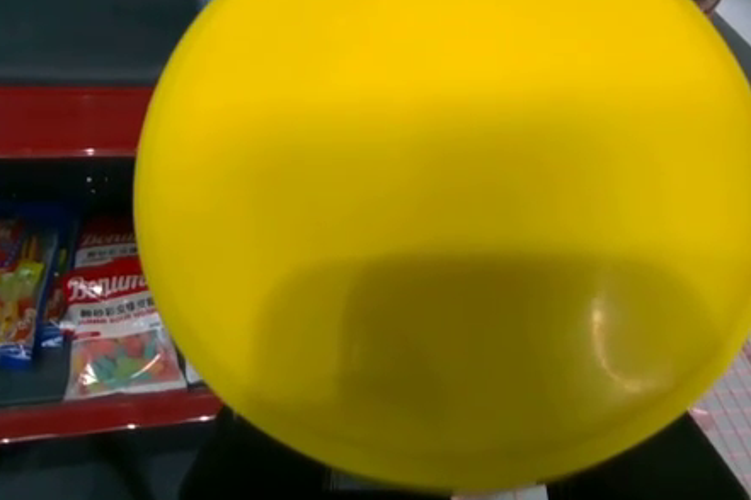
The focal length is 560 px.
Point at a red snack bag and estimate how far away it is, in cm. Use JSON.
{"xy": [123, 346], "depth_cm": 65.5}
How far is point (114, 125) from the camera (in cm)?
32.3
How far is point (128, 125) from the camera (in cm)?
32.5
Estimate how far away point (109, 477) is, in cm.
93.8
